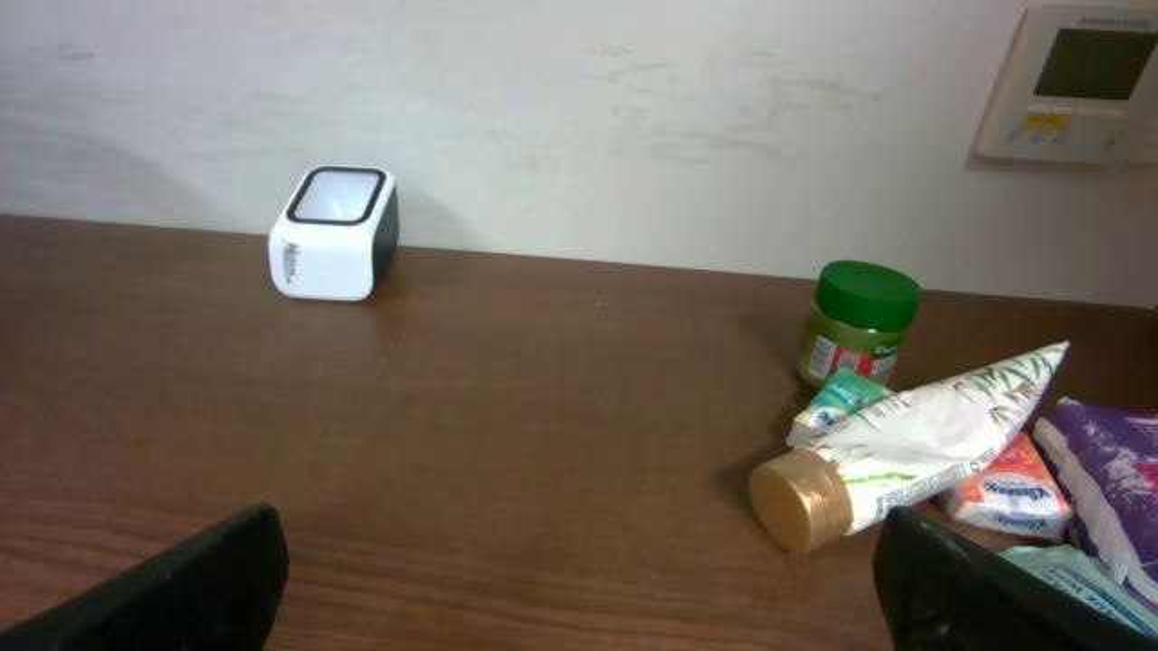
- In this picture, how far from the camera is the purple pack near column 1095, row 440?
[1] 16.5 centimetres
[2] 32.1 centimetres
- 2
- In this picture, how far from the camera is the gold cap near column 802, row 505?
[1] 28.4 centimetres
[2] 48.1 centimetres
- 1
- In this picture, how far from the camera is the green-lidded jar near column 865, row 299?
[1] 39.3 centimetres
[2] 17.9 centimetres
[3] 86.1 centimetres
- 1
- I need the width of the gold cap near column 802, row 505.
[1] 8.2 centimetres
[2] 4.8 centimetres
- 2
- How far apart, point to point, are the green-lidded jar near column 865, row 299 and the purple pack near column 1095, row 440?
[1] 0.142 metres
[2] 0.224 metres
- 1
